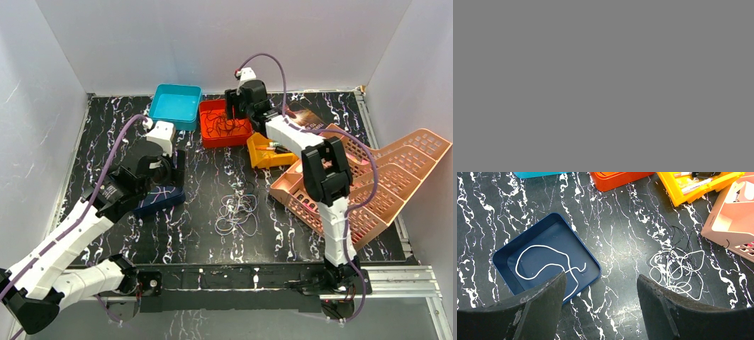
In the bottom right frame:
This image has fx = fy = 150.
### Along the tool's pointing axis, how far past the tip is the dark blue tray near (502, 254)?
0.150 m.

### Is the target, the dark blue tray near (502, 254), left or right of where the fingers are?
Left.

